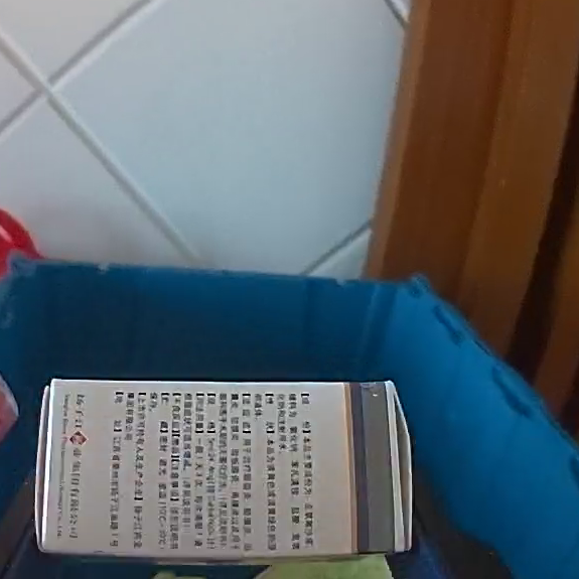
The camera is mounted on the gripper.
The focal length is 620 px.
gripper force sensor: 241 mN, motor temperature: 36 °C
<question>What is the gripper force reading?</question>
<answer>241 mN</answer>
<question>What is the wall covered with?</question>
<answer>White tiles</answer>
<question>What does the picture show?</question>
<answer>A white box printed with Chinese text is in front of a blue plastic container, with a white tiled wall and brown wood behind.</answer>
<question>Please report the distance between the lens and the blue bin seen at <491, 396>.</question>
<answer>~17.3 in.</answer>
